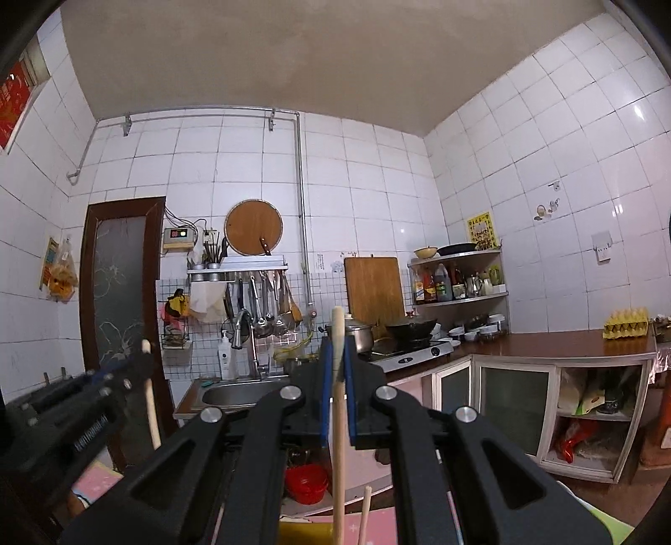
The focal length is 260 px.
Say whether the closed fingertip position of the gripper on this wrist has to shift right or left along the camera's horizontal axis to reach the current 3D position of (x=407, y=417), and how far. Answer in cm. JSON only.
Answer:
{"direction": "right", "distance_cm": 1.8}

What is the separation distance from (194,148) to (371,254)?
149.9 cm

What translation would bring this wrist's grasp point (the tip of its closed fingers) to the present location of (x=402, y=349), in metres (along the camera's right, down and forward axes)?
(0.369, 0.376, 1.238)

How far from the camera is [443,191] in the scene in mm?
2176

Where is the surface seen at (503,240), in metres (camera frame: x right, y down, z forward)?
(1.252, -0.264, 1.633)

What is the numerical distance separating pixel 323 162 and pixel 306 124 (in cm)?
39.0

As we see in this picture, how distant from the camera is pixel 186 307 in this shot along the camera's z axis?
46.62 inches

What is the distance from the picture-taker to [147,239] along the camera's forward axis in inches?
50.07

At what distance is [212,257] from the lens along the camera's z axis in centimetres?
136.5

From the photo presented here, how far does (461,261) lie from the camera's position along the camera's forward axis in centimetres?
181.9

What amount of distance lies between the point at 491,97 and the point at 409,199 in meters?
1.220

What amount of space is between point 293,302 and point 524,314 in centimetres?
159.6

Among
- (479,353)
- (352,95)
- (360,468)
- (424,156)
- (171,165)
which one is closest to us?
(360,468)

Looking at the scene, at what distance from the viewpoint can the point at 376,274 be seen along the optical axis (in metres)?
1.792

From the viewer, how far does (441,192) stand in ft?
7.242

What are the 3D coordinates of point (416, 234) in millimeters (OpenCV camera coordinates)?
(657, -338, 2037)

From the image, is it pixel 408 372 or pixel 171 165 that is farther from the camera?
pixel 171 165

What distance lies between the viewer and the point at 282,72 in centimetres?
134.6

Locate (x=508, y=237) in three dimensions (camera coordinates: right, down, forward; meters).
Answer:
(1.270, -0.283, 1.593)

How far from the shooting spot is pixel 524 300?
147.9 cm

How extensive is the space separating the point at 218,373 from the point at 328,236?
1.123m

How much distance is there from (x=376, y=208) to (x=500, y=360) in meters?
1.376

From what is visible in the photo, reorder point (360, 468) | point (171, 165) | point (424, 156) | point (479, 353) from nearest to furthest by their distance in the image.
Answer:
point (360, 468), point (479, 353), point (171, 165), point (424, 156)

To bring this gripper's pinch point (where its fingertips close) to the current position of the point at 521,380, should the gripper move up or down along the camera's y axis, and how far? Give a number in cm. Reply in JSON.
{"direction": "down", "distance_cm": 49.7}

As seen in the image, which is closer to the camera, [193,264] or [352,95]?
[193,264]

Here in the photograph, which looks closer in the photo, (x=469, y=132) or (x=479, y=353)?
(x=479, y=353)

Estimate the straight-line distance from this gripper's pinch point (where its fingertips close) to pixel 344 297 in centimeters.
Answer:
157.2
